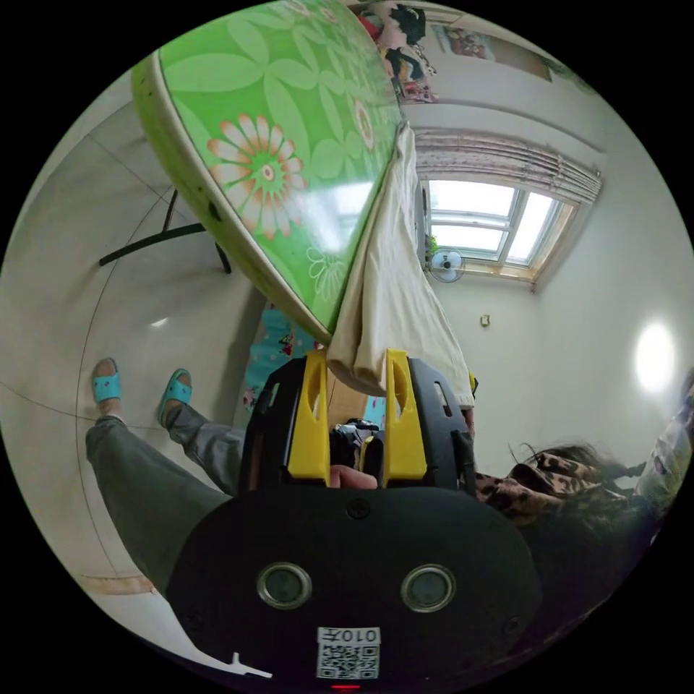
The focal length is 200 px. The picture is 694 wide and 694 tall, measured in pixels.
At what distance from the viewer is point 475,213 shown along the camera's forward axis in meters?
2.193

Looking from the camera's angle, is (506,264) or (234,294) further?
(506,264)

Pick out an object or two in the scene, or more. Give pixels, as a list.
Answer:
- green table [289,144]
- white pants [390,303]

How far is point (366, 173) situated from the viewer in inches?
7.53

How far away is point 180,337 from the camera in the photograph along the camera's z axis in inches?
28.68

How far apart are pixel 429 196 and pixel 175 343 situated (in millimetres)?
3041

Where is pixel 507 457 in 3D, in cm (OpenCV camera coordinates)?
(257.6, 169.2, 241.9)

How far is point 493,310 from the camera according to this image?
9.463 feet

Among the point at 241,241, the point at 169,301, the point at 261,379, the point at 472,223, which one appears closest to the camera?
the point at 241,241

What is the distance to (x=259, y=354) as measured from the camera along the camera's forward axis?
39.70 inches

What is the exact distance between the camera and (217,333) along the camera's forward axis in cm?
91.8

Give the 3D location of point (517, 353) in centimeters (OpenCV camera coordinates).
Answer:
(277.3, -0.4, 264.7)

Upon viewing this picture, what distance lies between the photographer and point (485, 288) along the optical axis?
117.27 inches

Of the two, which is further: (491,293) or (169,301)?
(491,293)

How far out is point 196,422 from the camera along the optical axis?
579 millimetres

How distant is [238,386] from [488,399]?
10.859 feet

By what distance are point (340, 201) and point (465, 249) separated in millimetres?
3720

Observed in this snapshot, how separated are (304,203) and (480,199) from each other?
127.75 inches
